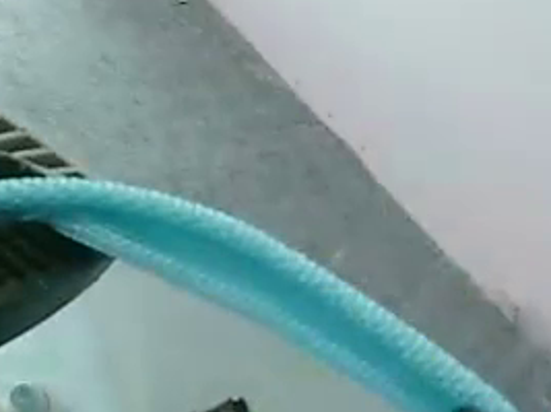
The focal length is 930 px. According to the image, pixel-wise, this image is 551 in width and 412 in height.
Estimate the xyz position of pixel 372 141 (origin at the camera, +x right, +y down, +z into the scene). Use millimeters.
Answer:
(57, -38, 545)

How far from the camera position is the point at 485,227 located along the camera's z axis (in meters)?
0.510

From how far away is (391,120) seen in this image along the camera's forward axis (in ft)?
1.756

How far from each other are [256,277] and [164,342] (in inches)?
8.96

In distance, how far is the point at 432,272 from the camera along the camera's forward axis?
0.472m

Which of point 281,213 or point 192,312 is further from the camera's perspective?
point 281,213

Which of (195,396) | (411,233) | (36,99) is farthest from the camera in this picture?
(411,233)

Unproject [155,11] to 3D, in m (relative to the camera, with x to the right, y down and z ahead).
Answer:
(-0.064, -0.104, 0.509)

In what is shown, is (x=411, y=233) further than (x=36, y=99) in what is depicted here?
Yes

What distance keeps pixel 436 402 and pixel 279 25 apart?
0.463 metres

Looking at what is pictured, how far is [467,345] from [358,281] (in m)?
0.064

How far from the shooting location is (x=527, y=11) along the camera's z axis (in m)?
0.471

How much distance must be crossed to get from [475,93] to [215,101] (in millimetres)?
139

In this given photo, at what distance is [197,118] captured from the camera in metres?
0.465

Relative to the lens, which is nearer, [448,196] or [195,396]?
[195,396]

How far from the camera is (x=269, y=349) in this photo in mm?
383

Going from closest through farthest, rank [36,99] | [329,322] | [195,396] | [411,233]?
[329,322] < [195,396] < [36,99] < [411,233]

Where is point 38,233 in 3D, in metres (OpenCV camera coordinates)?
(-0.035, 0.004, 0.138)

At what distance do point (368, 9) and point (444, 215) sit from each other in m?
0.125

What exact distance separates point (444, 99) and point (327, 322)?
0.392 m

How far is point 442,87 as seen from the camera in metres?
0.512

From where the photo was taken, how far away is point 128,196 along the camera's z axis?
0.452ft

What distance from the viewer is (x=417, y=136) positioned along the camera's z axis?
1.730ft
